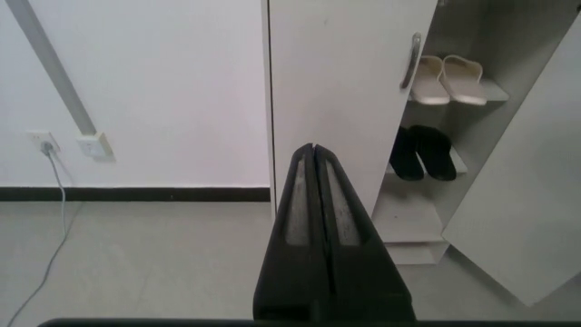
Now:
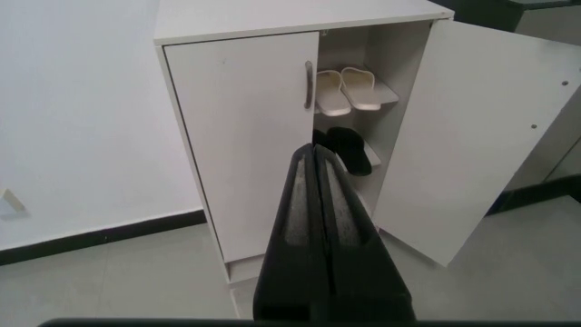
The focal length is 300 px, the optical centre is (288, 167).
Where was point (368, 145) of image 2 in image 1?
[454, 150]
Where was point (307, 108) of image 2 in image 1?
[403, 88]
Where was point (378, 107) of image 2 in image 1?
[483, 102]
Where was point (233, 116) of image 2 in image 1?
[323, 84]
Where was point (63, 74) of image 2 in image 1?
[166, 31]
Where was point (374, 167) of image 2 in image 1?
[459, 174]
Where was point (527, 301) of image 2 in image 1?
out of view
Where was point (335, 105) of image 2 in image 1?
[432, 94]
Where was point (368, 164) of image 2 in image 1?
[452, 170]
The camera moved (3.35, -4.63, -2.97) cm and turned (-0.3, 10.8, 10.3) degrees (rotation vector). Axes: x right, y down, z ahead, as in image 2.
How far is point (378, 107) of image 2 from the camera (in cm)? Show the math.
Match in image 1: (483, 102)
Lens distortion: small
Corrected for the turn = (483, 102) rotated by (0.3, -10.8, -10.3) degrees = (398, 80)
Disparity in y = 80 − 107 = -27 px
Pixels from centre = 80 − 167 = -87 px
Depth = (focal length × move down − pixels from centre × move ahead) ÷ disparity = (300 × (-4.63) − (-87) × (-2.97)) ÷ (-27) = (-1389 − 258.39) ÷ (-27) = -1647.39 ÷ (-27) = 61.0 cm
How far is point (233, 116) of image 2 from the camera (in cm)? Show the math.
Match in image 1: (323, 84)
Lens distortion: small
Corrected for the turn = (323, 84) rotated by (0.3, -10.8, -10.3) degrees = (251, 82)
Disparity in y = 82 − 116 = -34 px
Pixels from centre = 82 − 167 = -85 px
Depth = (focal length × move down − pixels from centre × move ahead) ÷ disparity = (300 × (-4.63) − (-85) × (-2.97)) ÷ (-34) = (-1389 − 252.45) ÷ (-34) = -1641.45 ÷ (-34) = 48.3 cm
